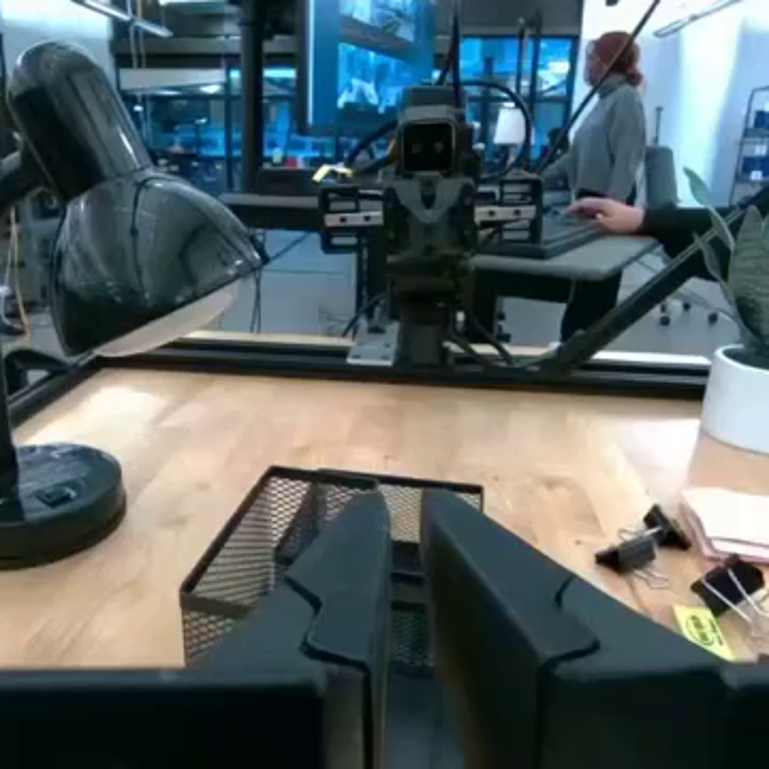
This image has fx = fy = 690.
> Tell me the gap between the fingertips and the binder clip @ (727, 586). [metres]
The binder clip @ (727, 586) is located 0.361 m from the end effector's fingertips.
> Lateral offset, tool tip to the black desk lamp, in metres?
Taken left-right from the claw, the black desk lamp is located 0.101 m to the left.
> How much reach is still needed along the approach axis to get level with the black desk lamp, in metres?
Moving straight along its axis, the tool tip reaches the level of the black desk lamp after 0.250 m.
